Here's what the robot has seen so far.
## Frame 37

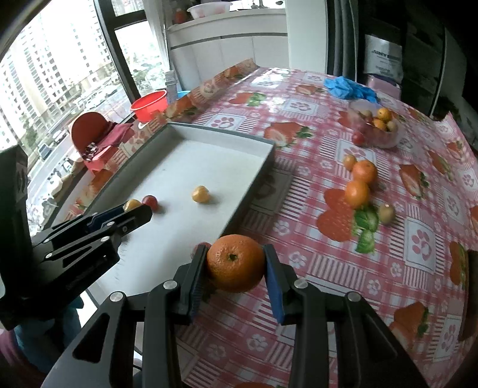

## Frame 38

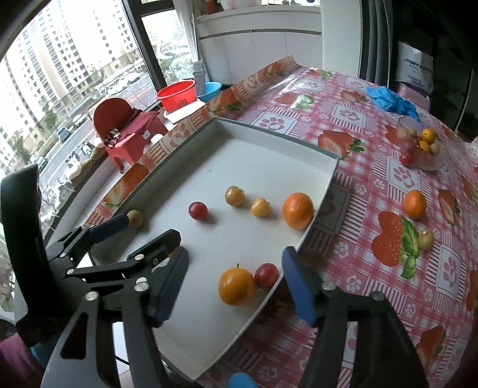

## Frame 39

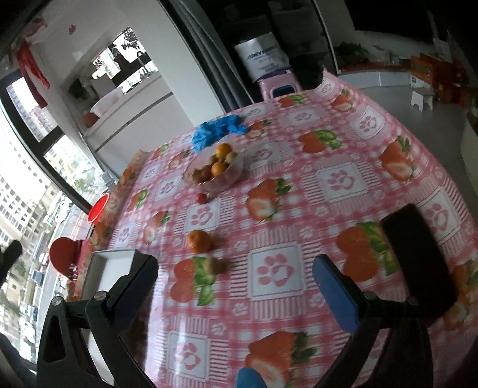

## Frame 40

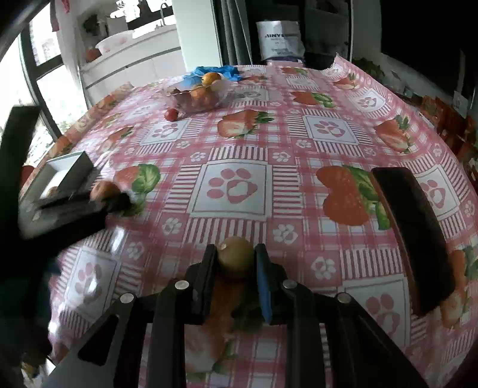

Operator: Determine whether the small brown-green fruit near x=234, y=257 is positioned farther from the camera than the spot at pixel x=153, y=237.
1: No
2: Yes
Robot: 1: No
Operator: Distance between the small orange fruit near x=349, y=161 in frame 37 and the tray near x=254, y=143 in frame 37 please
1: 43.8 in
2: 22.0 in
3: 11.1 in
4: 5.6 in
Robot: 4: 5.6 in
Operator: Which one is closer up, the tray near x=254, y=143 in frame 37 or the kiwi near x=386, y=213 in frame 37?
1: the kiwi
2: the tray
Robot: 1: the kiwi
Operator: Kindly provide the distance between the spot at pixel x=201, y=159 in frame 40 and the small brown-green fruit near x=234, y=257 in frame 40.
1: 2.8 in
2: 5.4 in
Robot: 2: 5.4 in
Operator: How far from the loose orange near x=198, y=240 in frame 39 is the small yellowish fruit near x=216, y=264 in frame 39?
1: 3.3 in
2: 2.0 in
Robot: 2: 2.0 in
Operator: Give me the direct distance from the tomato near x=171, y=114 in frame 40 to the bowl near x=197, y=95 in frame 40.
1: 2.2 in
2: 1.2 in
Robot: 1: 2.2 in
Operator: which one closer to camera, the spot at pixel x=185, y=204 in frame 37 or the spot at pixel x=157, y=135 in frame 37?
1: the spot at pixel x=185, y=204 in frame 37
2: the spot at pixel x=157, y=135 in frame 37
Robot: 1: the spot at pixel x=185, y=204 in frame 37
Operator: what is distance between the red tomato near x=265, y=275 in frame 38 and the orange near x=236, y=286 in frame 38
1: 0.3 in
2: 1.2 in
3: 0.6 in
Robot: 2: 1.2 in
